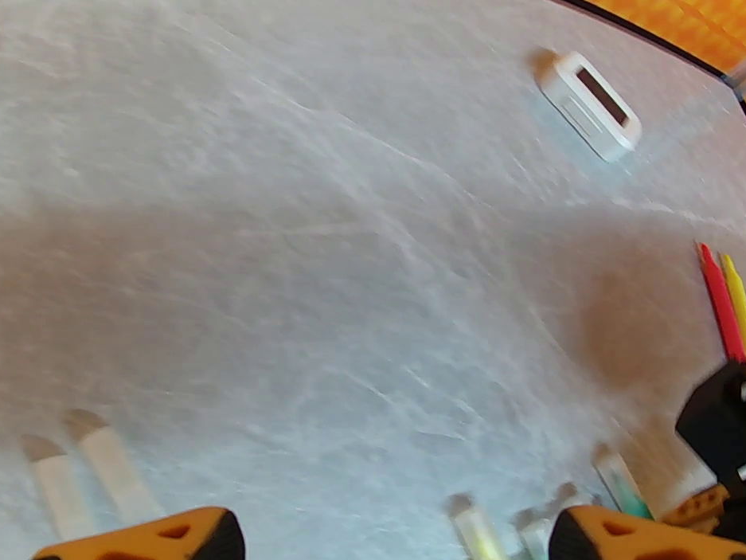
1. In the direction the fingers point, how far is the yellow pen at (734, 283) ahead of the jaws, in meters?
~0.277 m
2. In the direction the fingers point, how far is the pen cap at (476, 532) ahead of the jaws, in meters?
~0.079 m
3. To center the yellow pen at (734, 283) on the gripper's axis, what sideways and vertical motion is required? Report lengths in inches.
13.1 in right, 4.6 in down
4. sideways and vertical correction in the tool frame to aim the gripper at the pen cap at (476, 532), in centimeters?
5.1 cm right, 13.0 cm down
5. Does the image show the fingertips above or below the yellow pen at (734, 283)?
below
